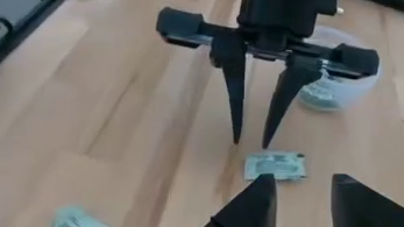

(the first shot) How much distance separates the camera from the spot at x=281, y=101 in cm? Approximately 31.0 cm.
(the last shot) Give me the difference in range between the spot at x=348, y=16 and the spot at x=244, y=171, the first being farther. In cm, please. My estimate is 24.3 cm.
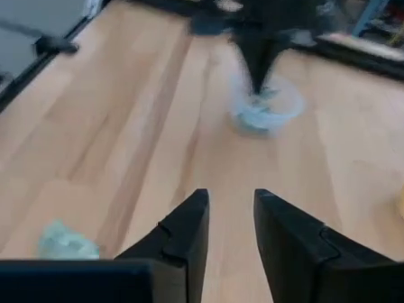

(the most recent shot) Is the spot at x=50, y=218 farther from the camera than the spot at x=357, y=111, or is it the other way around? Looks like the spot at x=357, y=111.
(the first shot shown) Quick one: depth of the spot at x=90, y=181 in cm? Looks like 30.6 cm.
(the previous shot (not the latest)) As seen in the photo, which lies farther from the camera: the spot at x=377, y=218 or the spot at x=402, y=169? Probably the spot at x=402, y=169.
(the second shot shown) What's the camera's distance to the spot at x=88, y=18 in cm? Around 52.9 cm.
